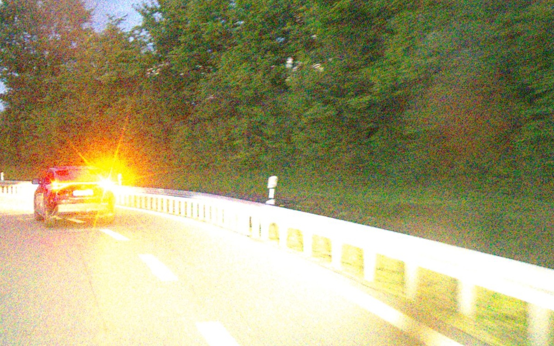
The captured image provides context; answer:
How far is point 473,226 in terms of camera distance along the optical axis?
12.0 metres

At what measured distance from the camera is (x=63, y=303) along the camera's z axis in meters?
8.59

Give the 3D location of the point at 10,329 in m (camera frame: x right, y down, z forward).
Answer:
(-2.67, 1.50, 7.24)

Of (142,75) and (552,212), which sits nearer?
(552,212)

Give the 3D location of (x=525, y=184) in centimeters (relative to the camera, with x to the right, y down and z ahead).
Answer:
(417, 19, 1278)

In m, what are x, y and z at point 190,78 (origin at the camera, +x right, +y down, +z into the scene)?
(-3.94, -4.09, 33.50)

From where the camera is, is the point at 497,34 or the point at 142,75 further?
the point at 142,75

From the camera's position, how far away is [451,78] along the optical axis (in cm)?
1484

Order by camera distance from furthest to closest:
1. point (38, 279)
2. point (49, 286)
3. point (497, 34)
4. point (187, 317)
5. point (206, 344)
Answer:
point (497, 34), point (38, 279), point (49, 286), point (187, 317), point (206, 344)

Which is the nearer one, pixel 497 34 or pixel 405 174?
pixel 497 34

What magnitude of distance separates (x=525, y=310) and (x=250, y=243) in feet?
24.6

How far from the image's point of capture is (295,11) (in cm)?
2638

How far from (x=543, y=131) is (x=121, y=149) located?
28.6 metres

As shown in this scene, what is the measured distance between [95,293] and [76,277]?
1526mm

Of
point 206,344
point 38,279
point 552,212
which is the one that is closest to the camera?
point 206,344

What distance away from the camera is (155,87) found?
3565cm

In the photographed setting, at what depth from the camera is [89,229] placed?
19098mm

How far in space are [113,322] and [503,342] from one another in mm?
3780

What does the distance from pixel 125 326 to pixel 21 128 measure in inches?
1690

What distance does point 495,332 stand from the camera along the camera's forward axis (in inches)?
281

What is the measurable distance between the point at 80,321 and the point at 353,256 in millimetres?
6287

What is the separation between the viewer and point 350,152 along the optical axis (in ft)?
66.3

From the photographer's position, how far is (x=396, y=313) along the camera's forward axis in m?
8.11
